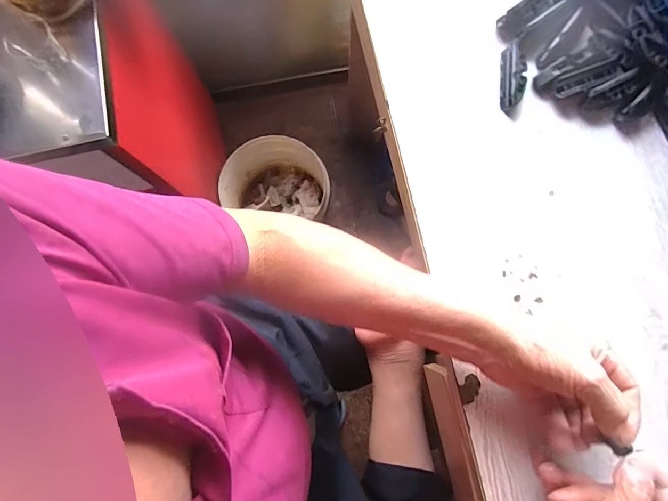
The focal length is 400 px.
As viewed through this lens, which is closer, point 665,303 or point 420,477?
point 665,303

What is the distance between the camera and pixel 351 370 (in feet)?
1.86

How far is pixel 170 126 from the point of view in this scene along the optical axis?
3.234 ft

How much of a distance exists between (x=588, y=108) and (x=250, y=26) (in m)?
0.99

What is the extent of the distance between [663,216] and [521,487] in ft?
0.97

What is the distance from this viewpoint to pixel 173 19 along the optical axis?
3.553ft

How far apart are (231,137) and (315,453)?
3.324 ft

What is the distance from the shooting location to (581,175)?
1.338 ft

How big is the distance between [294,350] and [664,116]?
1.543 feet

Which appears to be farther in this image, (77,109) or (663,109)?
(77,109)

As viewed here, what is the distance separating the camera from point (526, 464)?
358 mm

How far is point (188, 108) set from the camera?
1.08 m

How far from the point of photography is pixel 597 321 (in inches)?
14.89

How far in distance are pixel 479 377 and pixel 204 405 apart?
0.25 m

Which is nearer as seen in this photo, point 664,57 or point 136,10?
point 664,57

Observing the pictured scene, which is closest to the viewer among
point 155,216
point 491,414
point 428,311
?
point 155,216

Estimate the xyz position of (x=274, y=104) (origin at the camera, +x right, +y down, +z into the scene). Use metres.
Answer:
(-0.184, -0.451, 1.235)

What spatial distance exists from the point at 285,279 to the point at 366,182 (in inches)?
35.75

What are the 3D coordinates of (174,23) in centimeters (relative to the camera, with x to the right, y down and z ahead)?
(-43.5, -62.0, 109.2)

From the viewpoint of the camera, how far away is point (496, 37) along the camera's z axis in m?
0.43

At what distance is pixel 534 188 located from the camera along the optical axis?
0.41 meters

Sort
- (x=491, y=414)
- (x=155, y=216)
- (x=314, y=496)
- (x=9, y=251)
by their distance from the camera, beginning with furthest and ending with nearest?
(x=314, y=496) > (x=491, y=414) > (x=155, y=216) > (x=9, y=251)

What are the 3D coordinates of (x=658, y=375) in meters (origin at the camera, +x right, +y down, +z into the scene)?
(0.301, 0.116, 0.370)
